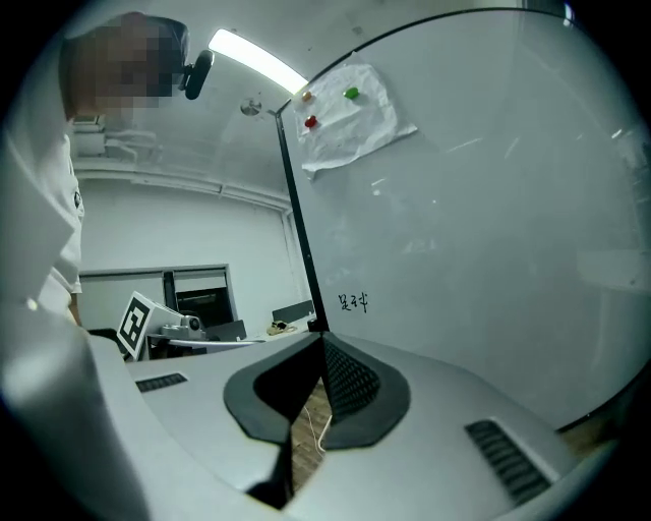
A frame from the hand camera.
Prompt: In the actual world, the surface at (289, 251) is how far from the red magnet seen at (311, 122) in cm? Round it.
Response: 257 centimetres

Prompt: Any idea how far the surface at (255, 294) is from the surface at (216, 295) in cm? Round it.
Response: 56 centimetres

Prompt: In this picture, how far from the camera is the red magnet seen at (311, 122) in cm? Round it.
Response: 26 centimetres

Prompt: Please tell me the depth of the surface at (247, 323) as seen from the camera. Use cm. Round it.
Response: 188 centimetres

